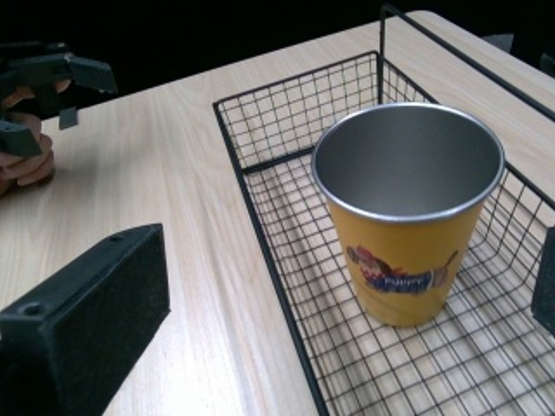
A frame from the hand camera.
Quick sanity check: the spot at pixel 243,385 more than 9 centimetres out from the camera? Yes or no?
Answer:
yes
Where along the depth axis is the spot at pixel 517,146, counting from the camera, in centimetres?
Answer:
31 centimetres
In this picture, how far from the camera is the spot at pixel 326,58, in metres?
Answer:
0.48 metres
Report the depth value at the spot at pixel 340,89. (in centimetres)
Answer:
43 centimetres
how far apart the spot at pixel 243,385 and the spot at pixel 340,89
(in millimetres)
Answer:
326 millimetres
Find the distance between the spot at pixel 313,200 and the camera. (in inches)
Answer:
12 inches
